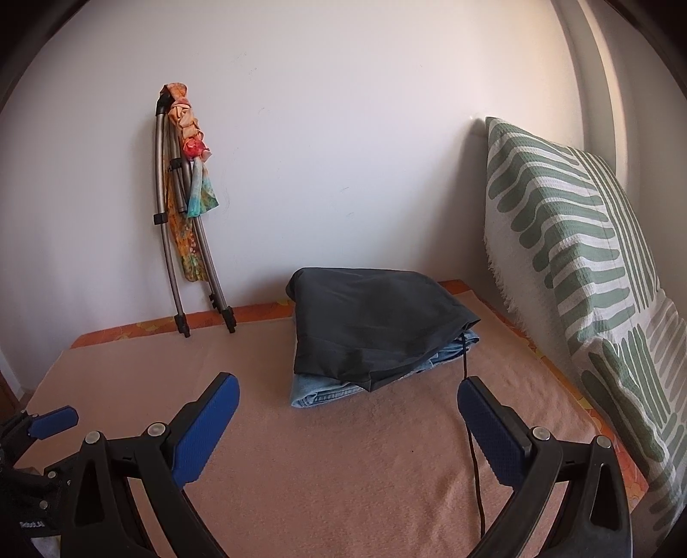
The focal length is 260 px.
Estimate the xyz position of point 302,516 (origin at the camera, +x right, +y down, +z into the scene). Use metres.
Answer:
(-0.042, 0.209, 0.190)

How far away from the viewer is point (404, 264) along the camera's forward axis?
60.5cm

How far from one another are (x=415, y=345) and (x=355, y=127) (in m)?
0.421

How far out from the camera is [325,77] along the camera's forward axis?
388 millimetres

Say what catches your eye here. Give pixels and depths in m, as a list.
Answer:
- pink blanket (344, 472): 0.237 m

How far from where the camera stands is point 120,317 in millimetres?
542

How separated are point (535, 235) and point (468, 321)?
9.45 inches

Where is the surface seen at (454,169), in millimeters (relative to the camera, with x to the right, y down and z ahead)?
(243, -290, 514)

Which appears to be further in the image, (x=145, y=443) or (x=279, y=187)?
(x=279, y=187)

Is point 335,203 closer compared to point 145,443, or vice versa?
point 145,443

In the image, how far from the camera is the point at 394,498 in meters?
0.205

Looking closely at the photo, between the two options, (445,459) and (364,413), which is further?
(364,413)

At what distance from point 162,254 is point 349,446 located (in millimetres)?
550

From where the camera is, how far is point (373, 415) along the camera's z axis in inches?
12.03

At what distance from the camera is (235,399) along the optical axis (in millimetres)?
100

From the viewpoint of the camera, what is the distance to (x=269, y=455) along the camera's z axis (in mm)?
254

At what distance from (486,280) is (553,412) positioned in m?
0.458

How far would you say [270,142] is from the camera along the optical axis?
43.9 centimetres
